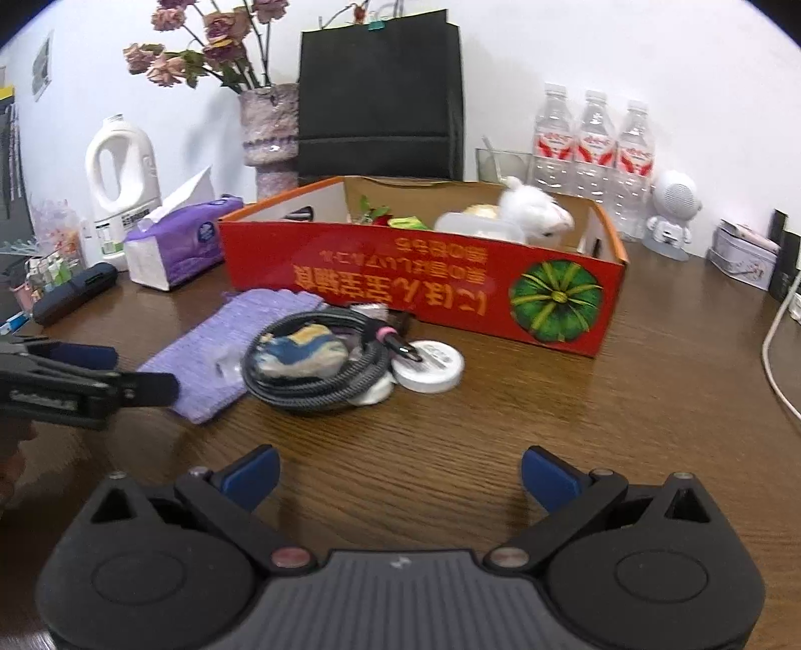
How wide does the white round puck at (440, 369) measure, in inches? approx. 1.6 in
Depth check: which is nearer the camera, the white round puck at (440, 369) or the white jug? the white round puck
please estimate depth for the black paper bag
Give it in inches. approx. 17.4 in
